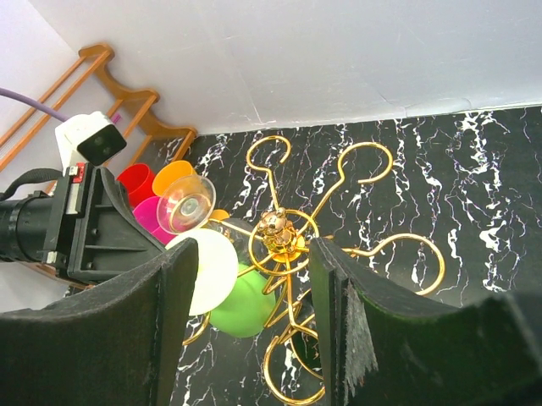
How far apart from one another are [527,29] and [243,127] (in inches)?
23.94

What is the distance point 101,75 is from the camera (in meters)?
0.851

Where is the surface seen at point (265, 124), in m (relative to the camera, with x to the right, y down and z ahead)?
(-0.016, -0.211, 0.862)

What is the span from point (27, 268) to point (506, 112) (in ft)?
3.489

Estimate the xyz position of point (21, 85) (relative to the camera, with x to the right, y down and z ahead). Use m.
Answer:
(-0.544, -0.264, 0.716)

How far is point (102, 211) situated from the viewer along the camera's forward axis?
0.295m

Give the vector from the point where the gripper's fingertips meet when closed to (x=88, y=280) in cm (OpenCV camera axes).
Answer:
(-14.5, 4.5, 12.6)

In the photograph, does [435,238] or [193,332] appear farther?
[193,332]

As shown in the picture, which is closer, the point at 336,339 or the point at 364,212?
the point at 336,339

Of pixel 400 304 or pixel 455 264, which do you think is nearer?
pixel 400 304

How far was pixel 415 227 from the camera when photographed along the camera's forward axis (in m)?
0.574

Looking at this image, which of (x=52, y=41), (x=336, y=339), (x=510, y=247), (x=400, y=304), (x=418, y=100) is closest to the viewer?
(x=400, y=304)

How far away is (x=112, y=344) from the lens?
0.065 m

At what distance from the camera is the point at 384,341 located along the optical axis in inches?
2.43

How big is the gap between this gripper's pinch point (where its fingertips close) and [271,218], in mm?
121

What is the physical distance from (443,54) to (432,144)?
165mm

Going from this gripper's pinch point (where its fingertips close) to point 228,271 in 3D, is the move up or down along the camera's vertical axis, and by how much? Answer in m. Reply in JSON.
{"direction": "down", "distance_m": 0.037}

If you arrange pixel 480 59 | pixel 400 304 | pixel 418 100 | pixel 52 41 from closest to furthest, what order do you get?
1. pixel 400 304
2. pixel 480 59
3. pixel 418 100
4. pixel 52 41

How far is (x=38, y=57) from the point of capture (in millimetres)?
745

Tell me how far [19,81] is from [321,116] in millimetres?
672

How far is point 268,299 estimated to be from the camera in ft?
1.244

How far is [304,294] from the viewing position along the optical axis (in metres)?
0.555

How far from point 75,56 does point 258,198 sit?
0.587m

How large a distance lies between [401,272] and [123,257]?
42.9 cm

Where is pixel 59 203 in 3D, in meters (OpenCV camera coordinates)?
(-0.177, -0.002, 0.275)

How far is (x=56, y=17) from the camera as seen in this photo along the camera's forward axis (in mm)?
747

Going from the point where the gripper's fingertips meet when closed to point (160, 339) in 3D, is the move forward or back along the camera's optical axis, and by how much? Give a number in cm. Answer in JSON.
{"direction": "back", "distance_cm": 5.4}
